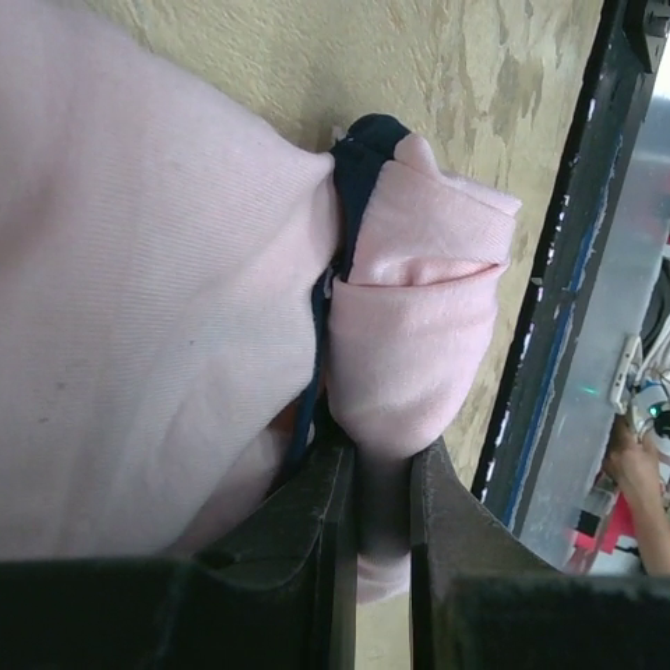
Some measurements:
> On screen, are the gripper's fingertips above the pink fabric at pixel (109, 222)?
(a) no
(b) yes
a
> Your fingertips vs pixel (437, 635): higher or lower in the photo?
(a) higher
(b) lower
a
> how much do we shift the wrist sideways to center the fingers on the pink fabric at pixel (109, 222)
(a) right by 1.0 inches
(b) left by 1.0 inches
b
